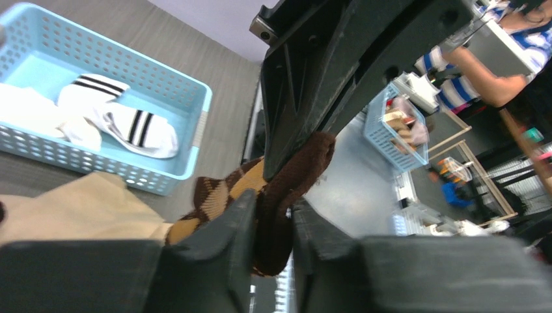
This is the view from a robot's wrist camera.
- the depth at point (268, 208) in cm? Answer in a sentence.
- Its depth is about 12.6cm.
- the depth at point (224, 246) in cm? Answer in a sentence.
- Its depth is about 7.1cm.
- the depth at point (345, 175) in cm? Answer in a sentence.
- Its depth is about 75.3cm.
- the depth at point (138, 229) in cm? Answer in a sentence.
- Its depth is about 36.3cm.
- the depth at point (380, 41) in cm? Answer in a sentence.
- Its depth is about 13.1cm.
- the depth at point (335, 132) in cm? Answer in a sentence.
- Its depth is about 14.3cm.
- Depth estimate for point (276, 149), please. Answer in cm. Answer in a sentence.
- It's 15.0cm away.
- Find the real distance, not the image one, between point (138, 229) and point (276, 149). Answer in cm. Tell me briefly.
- Approximately 29.5cm.
